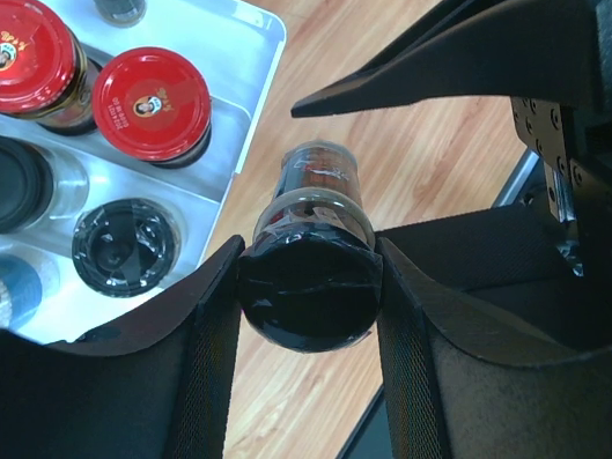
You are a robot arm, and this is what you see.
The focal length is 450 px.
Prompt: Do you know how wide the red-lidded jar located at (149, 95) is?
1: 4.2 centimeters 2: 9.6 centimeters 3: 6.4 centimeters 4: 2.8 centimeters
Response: 3

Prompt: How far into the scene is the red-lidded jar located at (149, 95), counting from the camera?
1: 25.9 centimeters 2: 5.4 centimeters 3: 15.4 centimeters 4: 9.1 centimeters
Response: 1

